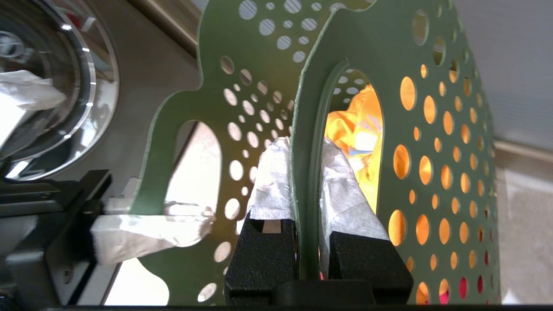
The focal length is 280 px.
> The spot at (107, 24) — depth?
~0.735 metres
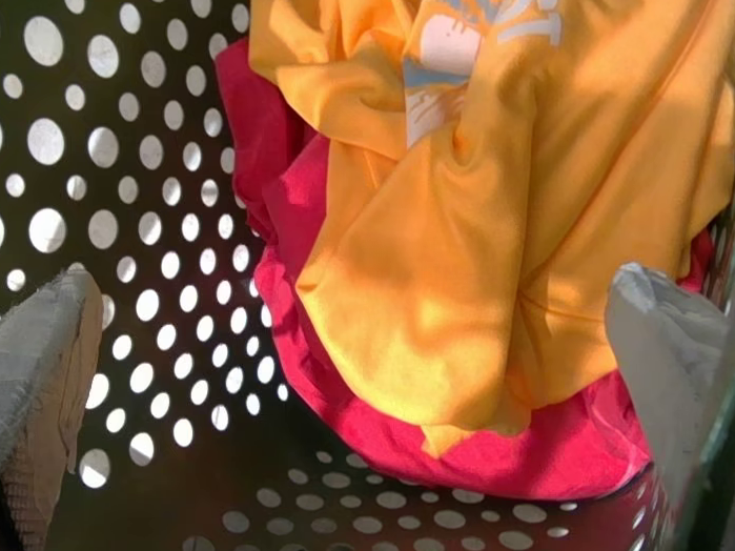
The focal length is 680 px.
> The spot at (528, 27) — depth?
~0.277 metres
